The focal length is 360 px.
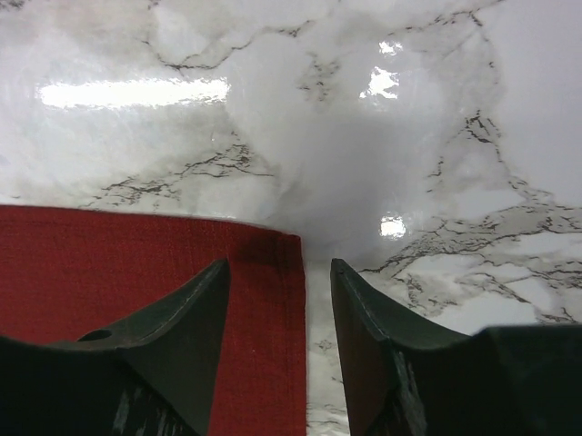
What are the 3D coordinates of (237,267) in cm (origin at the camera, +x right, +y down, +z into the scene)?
(-2.5, 2.2, 16.2)

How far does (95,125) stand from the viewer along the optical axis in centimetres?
14.2

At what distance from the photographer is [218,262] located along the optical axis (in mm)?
142

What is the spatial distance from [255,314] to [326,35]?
124mm

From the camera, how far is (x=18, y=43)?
13.2 centimetres

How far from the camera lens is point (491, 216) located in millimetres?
142

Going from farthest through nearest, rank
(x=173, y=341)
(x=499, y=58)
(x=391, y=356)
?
1. (x=499, y=58)
2. (x=173, y=341)
3. (x=391, y=356)

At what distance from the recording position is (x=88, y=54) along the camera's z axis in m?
0.131

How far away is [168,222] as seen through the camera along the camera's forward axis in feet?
0.512

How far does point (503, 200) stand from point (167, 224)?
0.139m

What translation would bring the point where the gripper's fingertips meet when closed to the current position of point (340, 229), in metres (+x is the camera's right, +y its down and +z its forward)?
(0.026, -0.016, 0.001)

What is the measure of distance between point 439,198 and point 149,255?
0.129 metres

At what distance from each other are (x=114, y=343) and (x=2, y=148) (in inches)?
5.24

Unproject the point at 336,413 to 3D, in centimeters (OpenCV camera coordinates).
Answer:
(2.3, 10.7, 19.5)

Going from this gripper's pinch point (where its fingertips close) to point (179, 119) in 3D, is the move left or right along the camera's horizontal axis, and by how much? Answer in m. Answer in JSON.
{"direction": "left", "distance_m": 0.038}

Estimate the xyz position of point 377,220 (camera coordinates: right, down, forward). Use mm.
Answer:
(35, 0, 147)

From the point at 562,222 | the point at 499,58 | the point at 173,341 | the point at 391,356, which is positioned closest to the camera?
the point at 391,356

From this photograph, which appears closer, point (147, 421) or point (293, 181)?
point (147, 421)

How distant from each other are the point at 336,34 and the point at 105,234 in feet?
0.424

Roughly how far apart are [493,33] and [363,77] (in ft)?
0.144

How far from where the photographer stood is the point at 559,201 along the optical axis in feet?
0.448

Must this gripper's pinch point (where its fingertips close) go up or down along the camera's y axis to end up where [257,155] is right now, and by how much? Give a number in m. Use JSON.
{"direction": "up", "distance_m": 0.045}

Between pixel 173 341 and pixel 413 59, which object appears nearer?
pixel 173 341

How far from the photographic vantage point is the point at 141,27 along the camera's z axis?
126mm

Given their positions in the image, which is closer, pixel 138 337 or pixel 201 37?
pixel 138 337

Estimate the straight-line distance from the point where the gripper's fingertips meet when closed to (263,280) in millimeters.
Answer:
18

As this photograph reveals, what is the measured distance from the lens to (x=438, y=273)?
15.4cm
